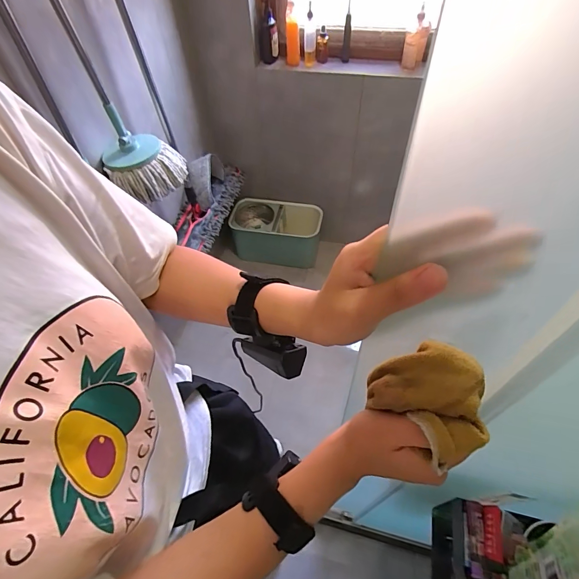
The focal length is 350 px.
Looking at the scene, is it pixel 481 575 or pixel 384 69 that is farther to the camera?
pixel 384 69

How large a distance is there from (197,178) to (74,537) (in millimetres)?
1412

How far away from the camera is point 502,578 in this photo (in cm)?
43.6

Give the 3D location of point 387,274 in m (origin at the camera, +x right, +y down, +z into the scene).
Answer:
(0.061, -0.009, 0.214)

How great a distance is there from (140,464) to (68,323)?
0.464 ft

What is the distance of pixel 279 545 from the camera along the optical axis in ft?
0.86

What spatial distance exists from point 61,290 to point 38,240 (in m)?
0.03

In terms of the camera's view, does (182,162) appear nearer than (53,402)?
No

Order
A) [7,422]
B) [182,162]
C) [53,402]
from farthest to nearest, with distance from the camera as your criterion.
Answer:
[182,162] → [53,402] → [7,422]

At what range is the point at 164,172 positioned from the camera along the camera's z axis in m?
1.02

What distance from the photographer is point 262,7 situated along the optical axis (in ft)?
4.40

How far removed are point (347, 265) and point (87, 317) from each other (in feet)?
0.59

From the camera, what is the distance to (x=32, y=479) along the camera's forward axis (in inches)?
7.60

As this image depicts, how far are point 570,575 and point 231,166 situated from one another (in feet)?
5.47

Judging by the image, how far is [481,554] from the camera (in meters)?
0.46

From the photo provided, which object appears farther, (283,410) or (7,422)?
(283,410)

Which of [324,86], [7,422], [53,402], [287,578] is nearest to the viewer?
[7,422]

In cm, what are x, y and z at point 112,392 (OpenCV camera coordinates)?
(-13.2, 7.7, 25.8)

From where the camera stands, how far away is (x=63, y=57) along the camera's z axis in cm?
82.0

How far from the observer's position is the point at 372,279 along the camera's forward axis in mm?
220

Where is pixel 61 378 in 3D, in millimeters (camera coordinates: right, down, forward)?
(-143, 55, 217)

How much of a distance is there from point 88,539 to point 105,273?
0.617 feet

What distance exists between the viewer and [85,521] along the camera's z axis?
0.22 metres
